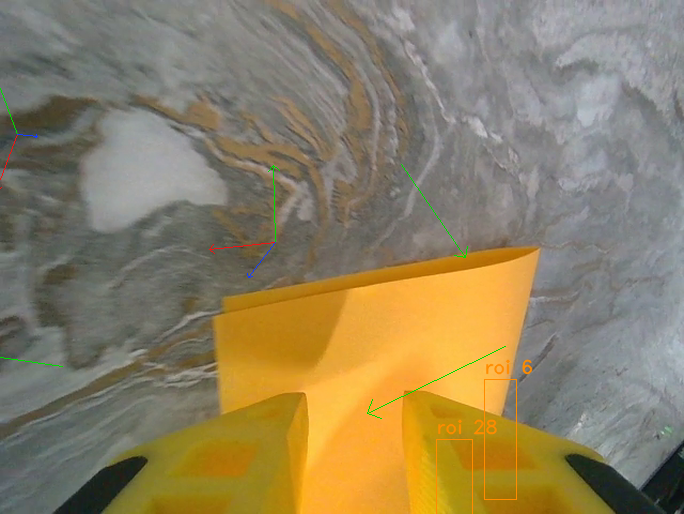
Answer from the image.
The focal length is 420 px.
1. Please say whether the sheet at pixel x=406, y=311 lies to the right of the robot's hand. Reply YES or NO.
YES
